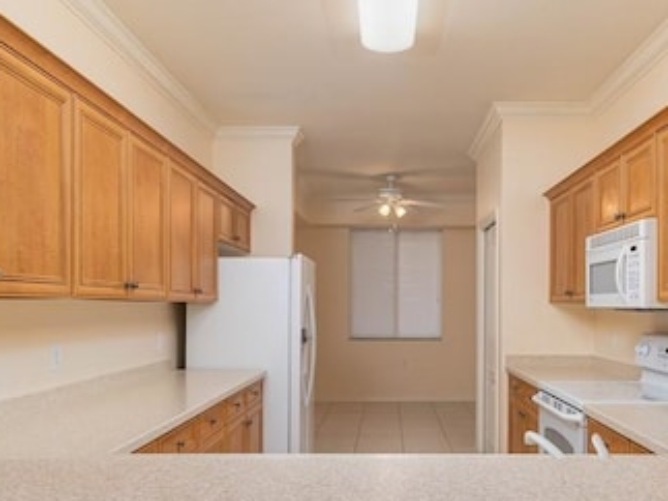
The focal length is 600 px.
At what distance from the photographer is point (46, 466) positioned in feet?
3.53

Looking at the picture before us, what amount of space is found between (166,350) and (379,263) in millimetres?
4332

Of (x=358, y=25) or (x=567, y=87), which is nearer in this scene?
(x=358, y=25)

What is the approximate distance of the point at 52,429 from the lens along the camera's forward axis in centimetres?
218

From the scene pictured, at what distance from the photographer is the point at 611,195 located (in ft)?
9.79

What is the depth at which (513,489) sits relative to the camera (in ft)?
2.72

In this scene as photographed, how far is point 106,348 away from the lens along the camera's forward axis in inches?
129

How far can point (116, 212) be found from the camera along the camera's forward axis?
273 cm

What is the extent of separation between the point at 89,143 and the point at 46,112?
0.30m

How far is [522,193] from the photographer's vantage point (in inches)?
165

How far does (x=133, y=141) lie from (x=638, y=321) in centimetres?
278

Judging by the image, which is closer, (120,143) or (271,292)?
(120,143)

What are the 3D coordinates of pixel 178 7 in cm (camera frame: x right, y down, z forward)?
(-69, -112, 316)

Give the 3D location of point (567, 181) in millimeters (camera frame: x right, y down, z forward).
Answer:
(1474, -433, 3640)

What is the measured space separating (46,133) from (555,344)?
3.19 metres

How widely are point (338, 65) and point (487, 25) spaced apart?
3.08ft

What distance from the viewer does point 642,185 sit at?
2623 millimetres

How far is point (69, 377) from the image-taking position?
289cm

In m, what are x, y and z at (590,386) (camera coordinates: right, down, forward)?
(1.31, 0.69, 2.83)

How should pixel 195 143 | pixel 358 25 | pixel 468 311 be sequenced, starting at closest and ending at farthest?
pixel 358 25 < pixel 195 143 < pixel 468 311

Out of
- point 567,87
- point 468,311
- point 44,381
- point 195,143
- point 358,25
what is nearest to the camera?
point 44,381

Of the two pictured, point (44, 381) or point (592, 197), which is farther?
point (592, 197)

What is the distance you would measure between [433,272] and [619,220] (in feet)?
16.7
